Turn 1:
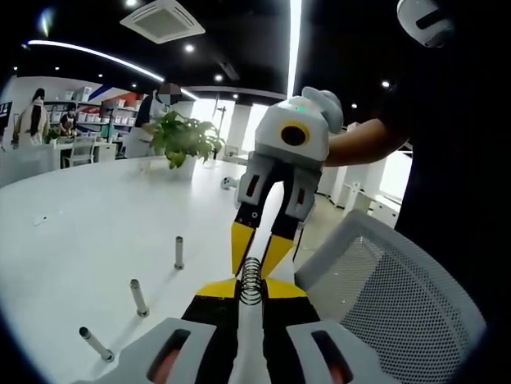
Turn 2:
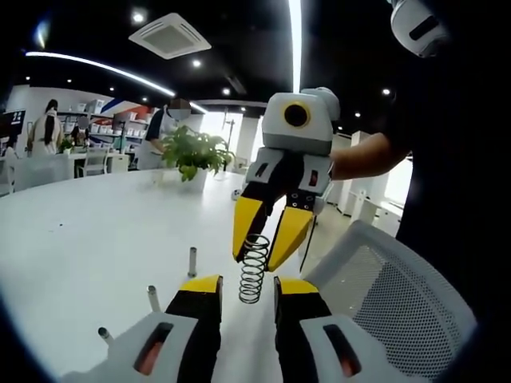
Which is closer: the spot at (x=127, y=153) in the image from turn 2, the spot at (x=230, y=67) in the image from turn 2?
The spot at (x=230, y=67) in the image from turn 2.
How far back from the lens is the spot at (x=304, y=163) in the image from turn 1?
Roughly 0.177m.
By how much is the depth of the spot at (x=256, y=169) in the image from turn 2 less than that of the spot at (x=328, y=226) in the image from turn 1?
2.914m.
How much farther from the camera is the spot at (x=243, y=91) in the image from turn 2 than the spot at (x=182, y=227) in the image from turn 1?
3.679m.
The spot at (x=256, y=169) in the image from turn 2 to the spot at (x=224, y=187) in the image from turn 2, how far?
Roughly 0.976m.
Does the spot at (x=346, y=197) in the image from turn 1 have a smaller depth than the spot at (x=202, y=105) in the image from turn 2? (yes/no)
Yes.
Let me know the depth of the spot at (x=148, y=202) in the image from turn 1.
Roughly 0.458m.
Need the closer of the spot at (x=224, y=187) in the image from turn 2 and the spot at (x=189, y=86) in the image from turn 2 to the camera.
The spot at (x=224, y=187) in the image from turn 2.
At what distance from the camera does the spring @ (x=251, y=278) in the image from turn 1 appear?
Roughly 0.128m.
